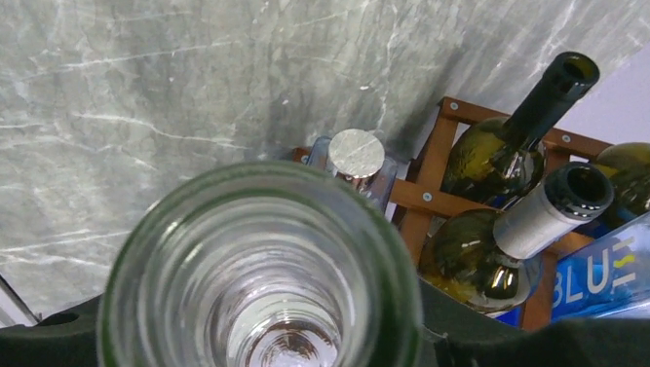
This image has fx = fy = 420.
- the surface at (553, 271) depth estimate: 337 mm
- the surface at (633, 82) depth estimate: 556 mm
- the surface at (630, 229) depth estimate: 278 mm
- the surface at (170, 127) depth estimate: 264 mm
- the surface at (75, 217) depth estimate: 297 mm
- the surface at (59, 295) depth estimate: 388 mm
